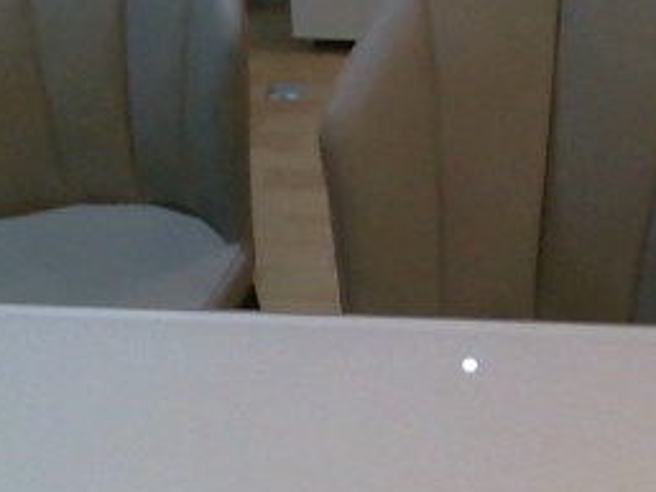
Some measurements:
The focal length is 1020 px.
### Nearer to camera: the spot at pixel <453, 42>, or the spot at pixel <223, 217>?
spot at pixel <453, 42>

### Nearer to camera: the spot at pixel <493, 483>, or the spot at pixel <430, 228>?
spot at pixel <493, 483>

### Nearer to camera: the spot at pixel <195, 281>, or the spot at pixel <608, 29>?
spot at pixel <608, 29>

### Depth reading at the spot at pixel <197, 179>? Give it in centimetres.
150.8

